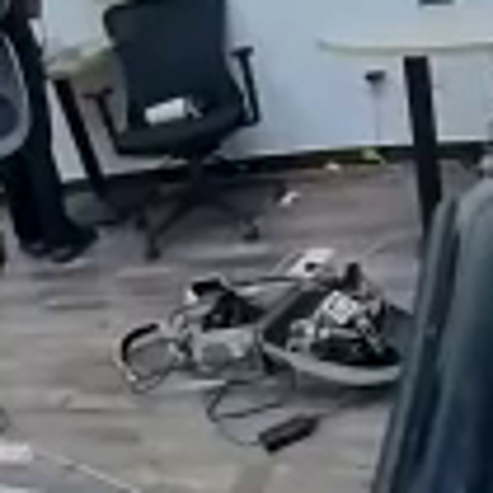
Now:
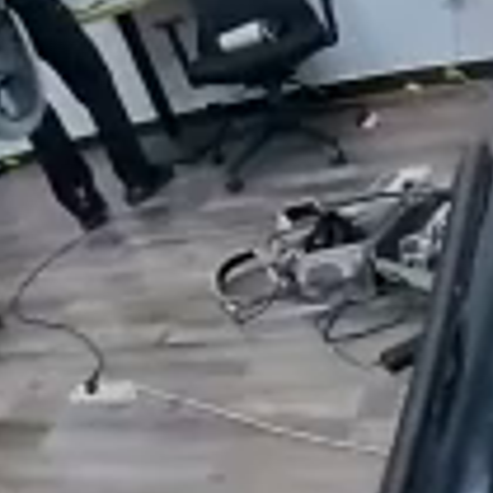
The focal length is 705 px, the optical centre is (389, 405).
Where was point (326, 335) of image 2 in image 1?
[211, 412]
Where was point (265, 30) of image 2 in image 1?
[190, 106]
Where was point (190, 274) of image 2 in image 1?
[98, 340]
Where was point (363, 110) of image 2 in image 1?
[282, 186]
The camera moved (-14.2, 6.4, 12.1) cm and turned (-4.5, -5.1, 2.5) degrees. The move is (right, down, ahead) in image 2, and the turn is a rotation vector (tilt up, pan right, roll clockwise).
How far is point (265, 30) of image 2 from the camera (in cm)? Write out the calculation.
Same point in image 1: (190, 106)
Lens distortion: too large to triangulate
Depth by eye ≈ 247.2 cm
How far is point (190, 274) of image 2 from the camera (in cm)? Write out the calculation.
Same point in image 1: (98, 340)
Lens distortion: too large to triangulate
Depth by eye ≈ 214.3 cm
